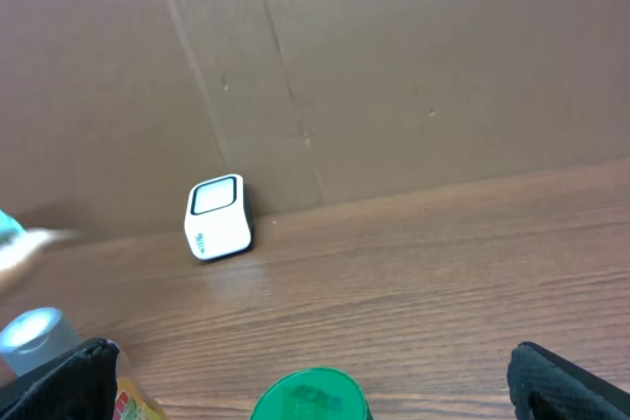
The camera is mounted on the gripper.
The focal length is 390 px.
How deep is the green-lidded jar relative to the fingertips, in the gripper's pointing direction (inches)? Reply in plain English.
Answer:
The forward offset of the green-lidded jar from the gripper's fingertips along the tool axis is 3.0 in.
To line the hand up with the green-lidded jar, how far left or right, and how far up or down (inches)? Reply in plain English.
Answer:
The horizontal and vertical correction to target the green-lidded jar is 0.2 in to the left and 4.2 in down.
